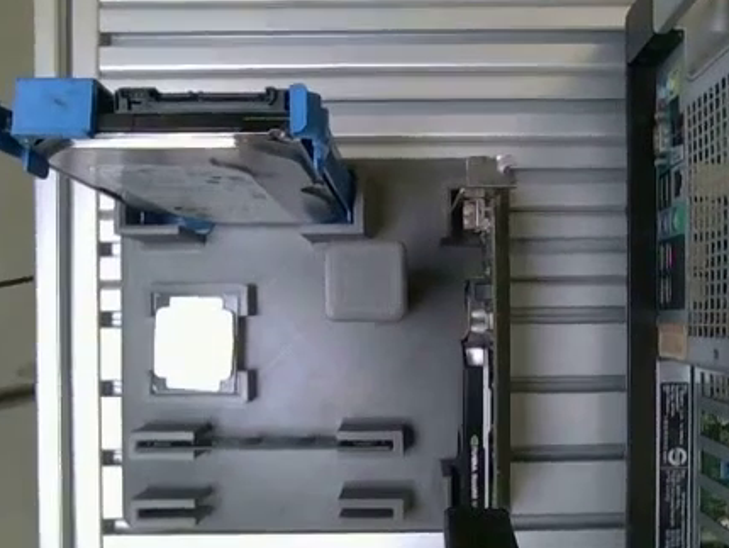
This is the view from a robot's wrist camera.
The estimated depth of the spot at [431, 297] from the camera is 14.6 inches.
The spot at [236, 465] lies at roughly 14.8 inches from the camera.
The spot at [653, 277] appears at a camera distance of 13.7 inches.
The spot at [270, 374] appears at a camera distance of 14.8 inches.
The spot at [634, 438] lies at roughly 13.6 inches from the camera.
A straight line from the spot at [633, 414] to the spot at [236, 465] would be 8.7 inches long.
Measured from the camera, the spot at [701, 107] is 11.6 inches away.
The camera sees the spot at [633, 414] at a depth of 13.6 inches.
